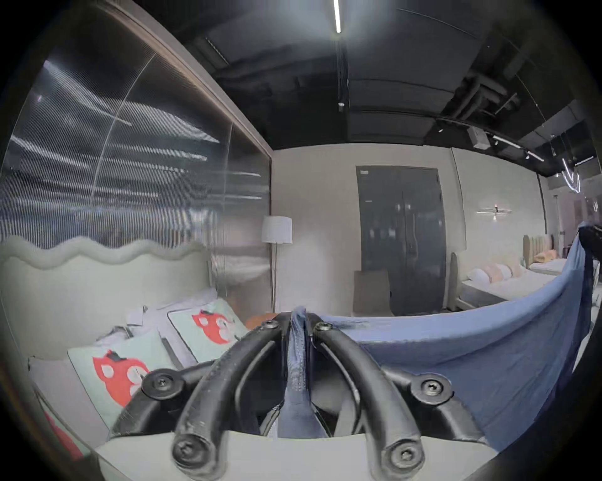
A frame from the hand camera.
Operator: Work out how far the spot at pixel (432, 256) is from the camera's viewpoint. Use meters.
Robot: 2.29 meters.
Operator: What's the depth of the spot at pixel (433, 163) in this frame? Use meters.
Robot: 2.29 meters.
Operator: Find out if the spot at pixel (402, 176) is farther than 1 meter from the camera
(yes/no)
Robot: Yes.
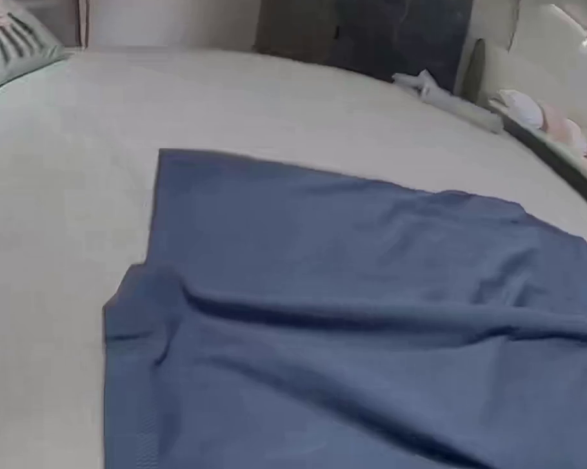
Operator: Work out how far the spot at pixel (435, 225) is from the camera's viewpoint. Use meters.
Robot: 0.35 meters.
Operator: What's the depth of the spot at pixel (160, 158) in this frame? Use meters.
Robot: 0.34 meters.
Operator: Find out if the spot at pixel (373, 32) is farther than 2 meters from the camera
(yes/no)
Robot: Yes.
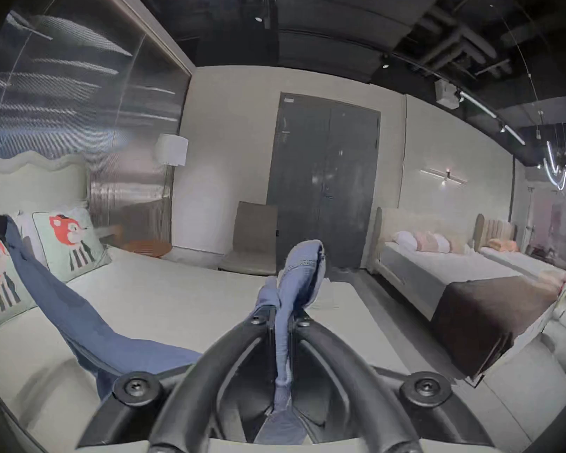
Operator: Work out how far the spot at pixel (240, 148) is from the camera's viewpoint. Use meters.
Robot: 2.44 meters.
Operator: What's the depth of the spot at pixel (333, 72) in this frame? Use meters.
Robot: 2.19 meters.
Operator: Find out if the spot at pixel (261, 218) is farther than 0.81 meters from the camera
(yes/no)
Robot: Yes.
